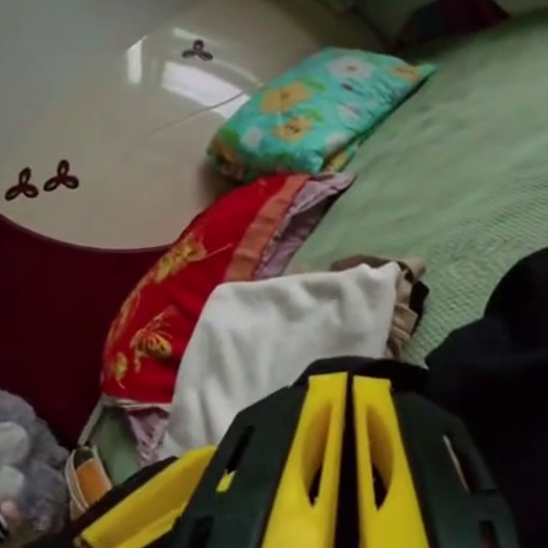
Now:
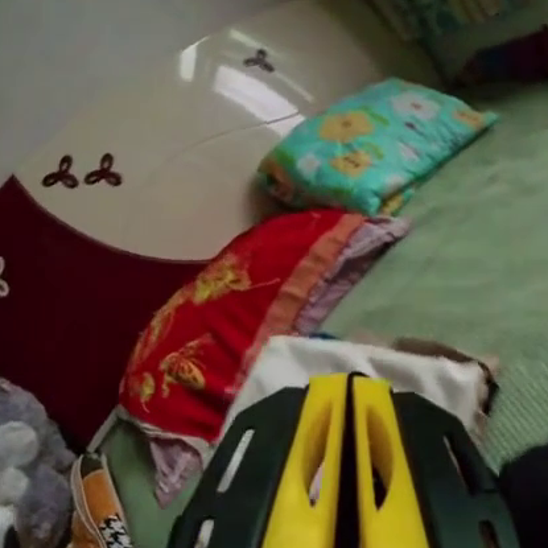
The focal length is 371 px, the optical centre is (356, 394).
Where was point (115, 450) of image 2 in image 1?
[104, 438]
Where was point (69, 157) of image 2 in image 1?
[27, 169]
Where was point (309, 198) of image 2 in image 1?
[257, 170]
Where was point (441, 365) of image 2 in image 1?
[361, 269]
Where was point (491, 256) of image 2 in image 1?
[425, 186]
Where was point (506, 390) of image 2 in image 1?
[437, 291]
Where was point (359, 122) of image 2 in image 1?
[297, 91]
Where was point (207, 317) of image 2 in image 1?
[169, 291]
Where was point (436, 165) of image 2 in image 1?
[377, 120]
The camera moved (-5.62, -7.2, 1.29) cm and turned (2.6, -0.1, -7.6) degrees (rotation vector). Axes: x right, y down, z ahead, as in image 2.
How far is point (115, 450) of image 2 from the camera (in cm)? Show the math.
Same point in image 1: (104, 438)
Lens distortion: too large to triangulate
Estimated depth ≈ 74.9 cm
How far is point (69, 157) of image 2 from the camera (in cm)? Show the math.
Same point in image 1: (27, 169)
Lens distortion: too large to triangulate
Estimated depth ≈ 61.6 cm
